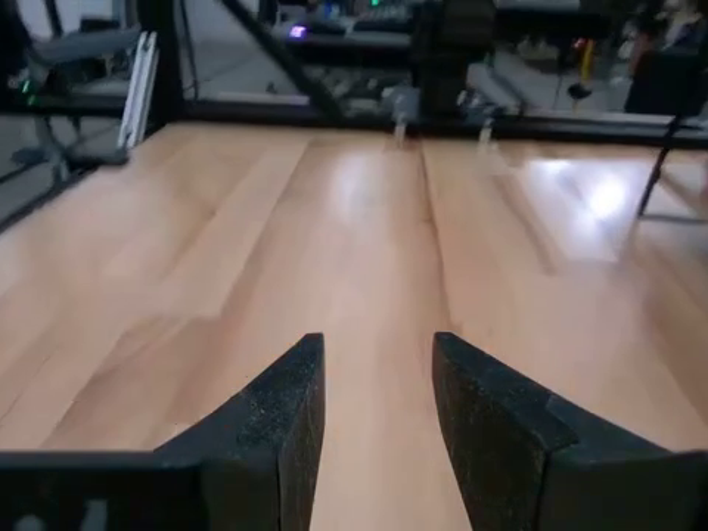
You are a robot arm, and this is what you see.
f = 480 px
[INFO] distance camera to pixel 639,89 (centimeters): 316.1
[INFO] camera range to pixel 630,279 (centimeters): 32.9
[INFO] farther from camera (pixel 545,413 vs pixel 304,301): pixel 304,301
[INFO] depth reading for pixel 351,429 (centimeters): 21.0
